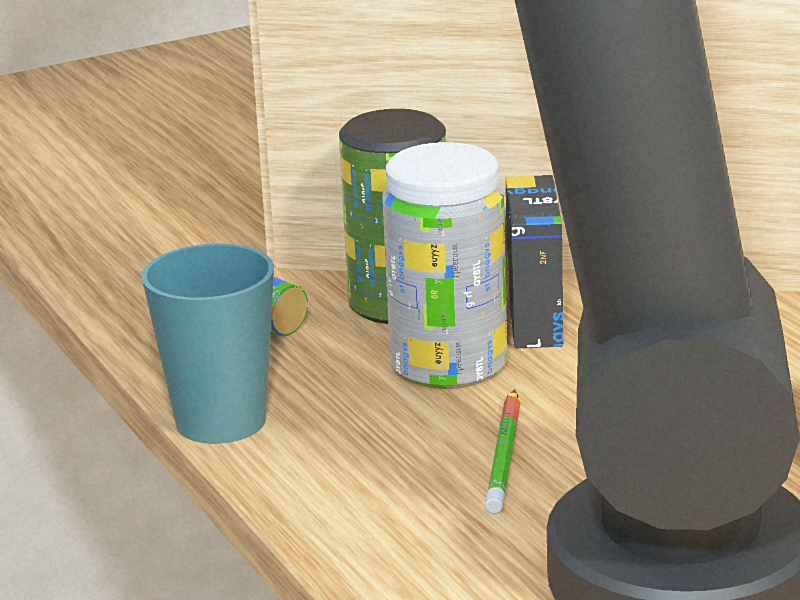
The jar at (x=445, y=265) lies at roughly 1.27 meters from the camera.
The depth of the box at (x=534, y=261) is 1.33 meters.
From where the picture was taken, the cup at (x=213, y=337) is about 1.23 meters away.
